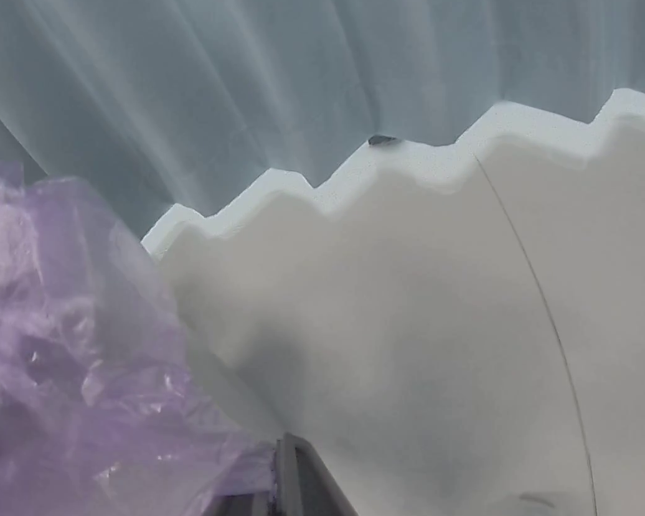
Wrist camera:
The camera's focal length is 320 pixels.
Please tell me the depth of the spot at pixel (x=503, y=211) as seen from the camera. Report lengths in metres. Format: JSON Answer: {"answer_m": 0.360}
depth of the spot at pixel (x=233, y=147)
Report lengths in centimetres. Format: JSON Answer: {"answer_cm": 49.3}
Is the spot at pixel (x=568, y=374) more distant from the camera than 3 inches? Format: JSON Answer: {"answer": true}
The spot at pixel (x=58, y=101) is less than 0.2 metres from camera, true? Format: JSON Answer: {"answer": false}
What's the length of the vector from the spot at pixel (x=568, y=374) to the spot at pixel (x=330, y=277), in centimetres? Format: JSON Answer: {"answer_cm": 25.9}
